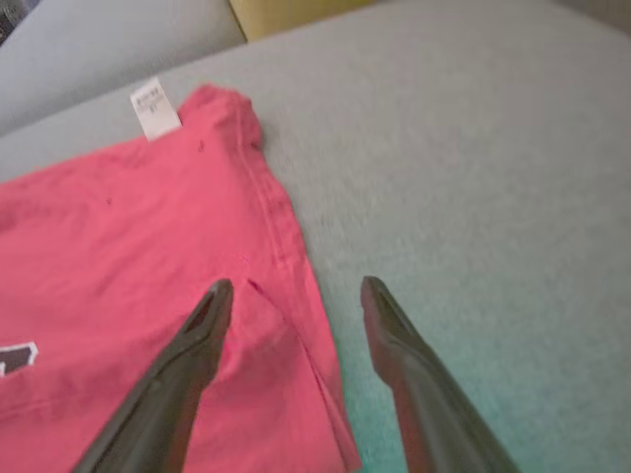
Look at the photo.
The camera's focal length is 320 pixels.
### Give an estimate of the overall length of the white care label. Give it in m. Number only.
0.035

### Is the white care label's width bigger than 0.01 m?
yes

